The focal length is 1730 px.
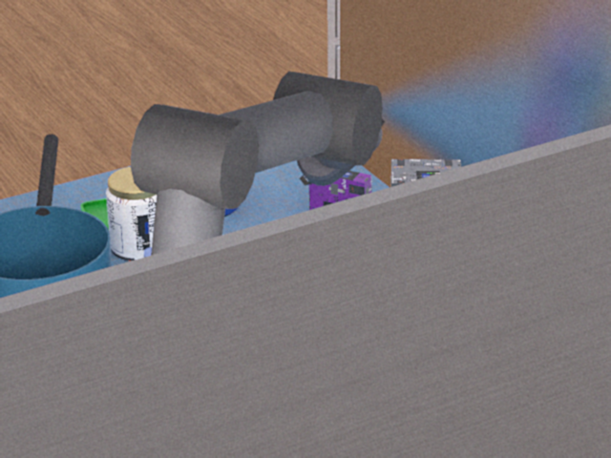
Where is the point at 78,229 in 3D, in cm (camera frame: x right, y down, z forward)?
(-31.7, 0.1, 242.3)

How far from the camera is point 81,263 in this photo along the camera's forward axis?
8.034ft

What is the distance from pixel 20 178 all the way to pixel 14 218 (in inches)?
72.13

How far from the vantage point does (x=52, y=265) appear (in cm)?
246.4

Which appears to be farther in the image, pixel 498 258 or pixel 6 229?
pixel 6 229

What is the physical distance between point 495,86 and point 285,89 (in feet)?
1.736

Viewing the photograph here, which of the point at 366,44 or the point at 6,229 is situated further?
the point at 366,44

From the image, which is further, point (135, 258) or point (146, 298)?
point (135, 258)

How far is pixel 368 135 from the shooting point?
6.817 feet

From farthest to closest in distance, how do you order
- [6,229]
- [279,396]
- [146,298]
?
[6,229] → [279,396] → [146,298]

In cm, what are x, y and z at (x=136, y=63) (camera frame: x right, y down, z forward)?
(-47.0, -45.9, 480.3)

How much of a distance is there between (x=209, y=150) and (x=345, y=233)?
420mm

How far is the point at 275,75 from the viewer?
4.723 m

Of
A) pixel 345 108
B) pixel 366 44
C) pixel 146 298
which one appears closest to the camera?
pixel 146 298

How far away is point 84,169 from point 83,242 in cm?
185.5

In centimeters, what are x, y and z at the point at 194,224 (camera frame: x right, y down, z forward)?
(-12.0, -0.5, 186.7)

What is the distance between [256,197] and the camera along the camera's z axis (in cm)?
267.3

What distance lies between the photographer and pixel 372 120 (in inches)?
81.92

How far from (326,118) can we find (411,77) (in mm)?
703

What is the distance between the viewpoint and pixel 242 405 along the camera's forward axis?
146.9 centimetres

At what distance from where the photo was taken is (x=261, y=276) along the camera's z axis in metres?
1.417

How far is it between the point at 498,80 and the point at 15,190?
1.952 meters

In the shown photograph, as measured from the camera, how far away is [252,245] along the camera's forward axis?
1.398 metres
